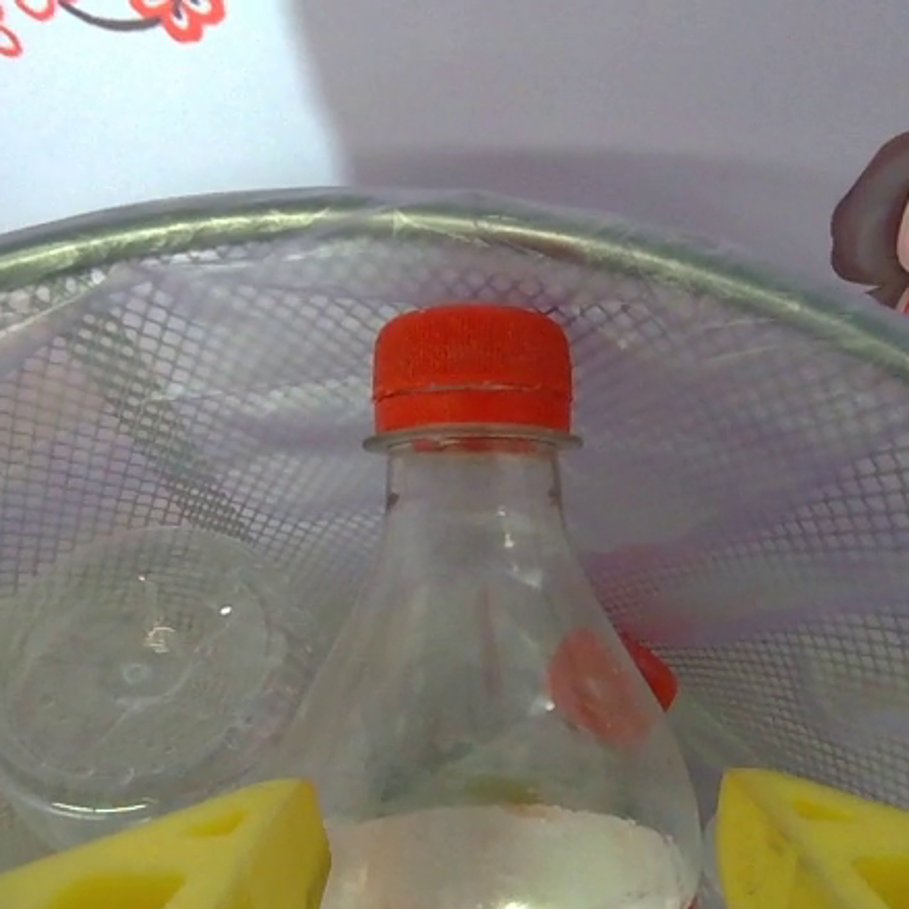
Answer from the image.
### If the robot turns its camera a little to the right, does the tall translucent greyish bin near x=885, y=560 move toward the middle of the view?
yes

### To centre the tall translucent greyish bin near x=885, y=560 in the next shot, should the wrist yaw left or right?
right

